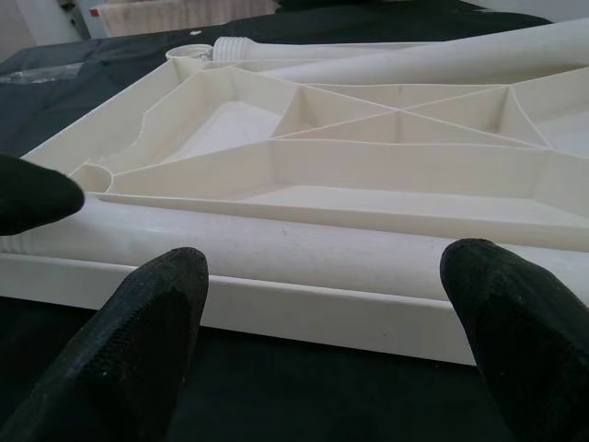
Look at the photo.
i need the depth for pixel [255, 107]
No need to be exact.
331 millimeters.
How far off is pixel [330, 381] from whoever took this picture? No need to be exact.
147 millimeters.
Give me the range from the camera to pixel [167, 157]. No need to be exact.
273 millimeters.
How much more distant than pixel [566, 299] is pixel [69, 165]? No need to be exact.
164 millimeters.
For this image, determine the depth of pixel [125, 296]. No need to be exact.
68 millimeters.
